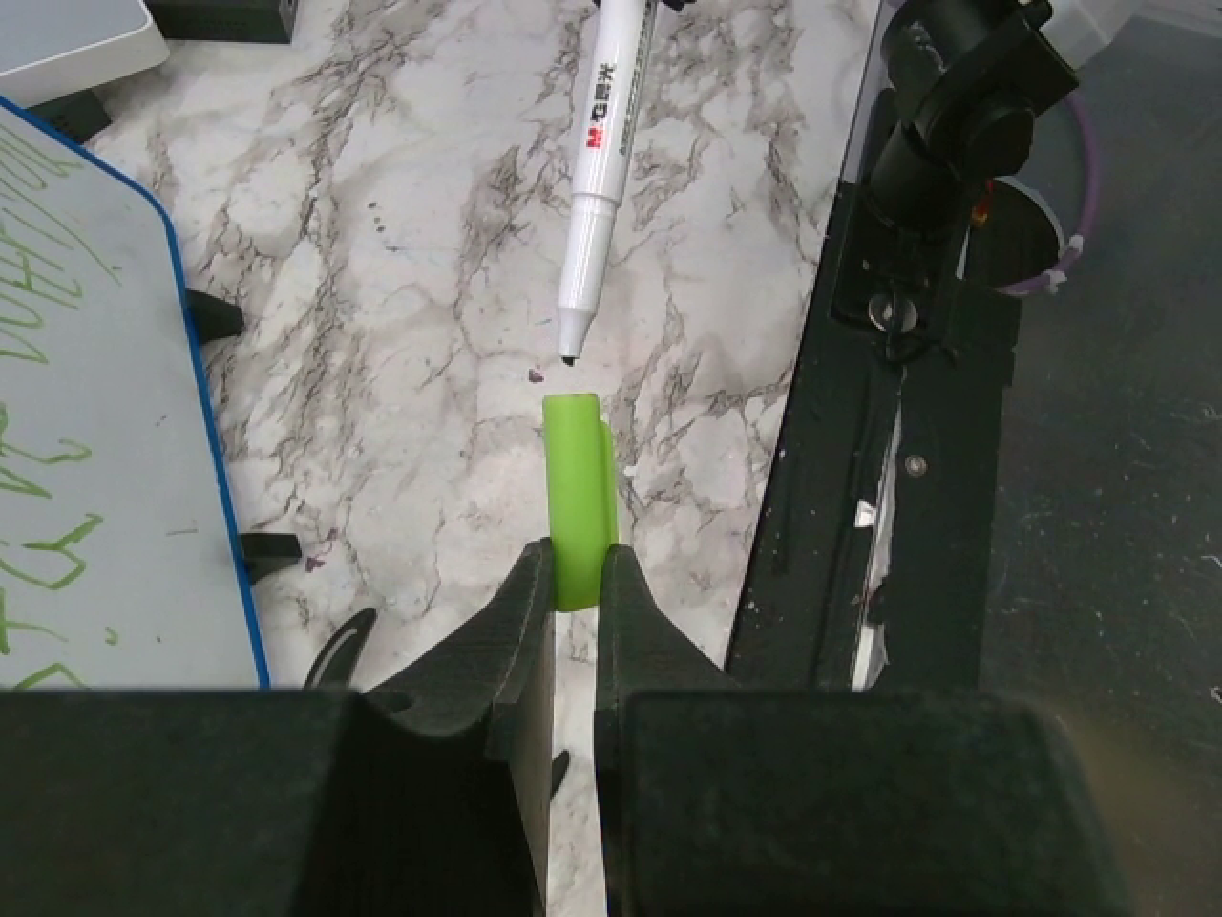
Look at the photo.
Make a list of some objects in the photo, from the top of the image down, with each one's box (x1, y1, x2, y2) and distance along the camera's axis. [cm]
1. black plastic box: [29, 90, 111, 145], 44.6 cm
2. whiteboard: [0, 99, 267, 688], 28.7 cm

